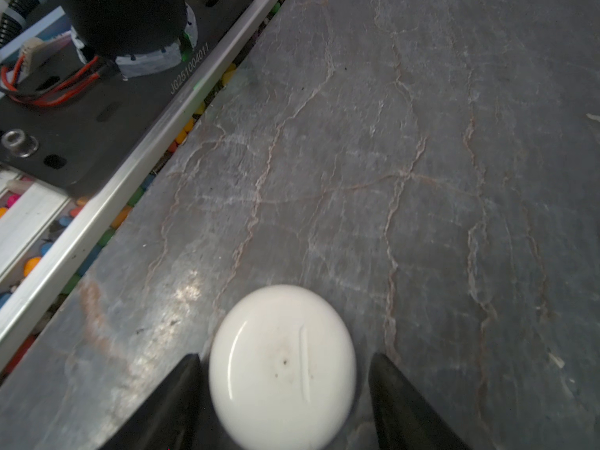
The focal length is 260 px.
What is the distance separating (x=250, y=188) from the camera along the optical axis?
0.132 meters

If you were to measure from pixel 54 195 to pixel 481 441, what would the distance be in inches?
8.01

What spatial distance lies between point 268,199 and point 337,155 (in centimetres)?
4.6

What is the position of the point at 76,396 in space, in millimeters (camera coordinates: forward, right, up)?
(89, -79, -57)

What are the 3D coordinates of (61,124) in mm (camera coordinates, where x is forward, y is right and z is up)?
(125, -121, 47)

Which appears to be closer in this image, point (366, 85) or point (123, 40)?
point (123, 40)

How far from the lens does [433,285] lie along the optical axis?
0.400ft

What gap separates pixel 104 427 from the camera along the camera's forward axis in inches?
3.41

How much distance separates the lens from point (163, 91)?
146 millimetres

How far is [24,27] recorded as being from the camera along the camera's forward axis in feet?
0.542

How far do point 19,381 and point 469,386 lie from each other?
6.53 inches

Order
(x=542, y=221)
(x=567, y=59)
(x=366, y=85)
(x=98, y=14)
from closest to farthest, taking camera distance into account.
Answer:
1. (x=98, y=14)
2. (x=542, y=221)
3. (x=366, y=85)
4. (x=567, y=59)

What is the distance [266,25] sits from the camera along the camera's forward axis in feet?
0.645

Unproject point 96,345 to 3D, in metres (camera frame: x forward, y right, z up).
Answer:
(0.096, -0.078, -0.043)

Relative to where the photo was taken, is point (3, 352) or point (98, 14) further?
point (98, 14)

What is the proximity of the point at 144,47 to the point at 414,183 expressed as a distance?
16.2 cm

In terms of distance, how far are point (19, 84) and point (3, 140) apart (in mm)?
42

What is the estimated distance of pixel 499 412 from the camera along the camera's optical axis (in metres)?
0.104

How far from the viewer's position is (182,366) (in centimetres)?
8.5

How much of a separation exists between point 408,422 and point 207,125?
0.488 ft

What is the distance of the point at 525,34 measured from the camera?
0.217 metres

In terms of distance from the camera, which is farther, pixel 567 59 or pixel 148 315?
pixel 567 59

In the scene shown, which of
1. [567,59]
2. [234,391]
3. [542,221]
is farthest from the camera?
[567,59]
